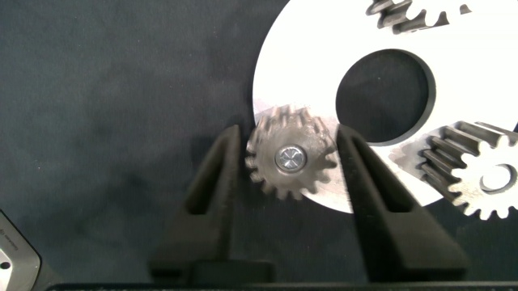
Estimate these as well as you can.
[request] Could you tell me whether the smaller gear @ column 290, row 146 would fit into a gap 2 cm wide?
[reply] no
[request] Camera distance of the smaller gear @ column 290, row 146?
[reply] ~11.5 cm
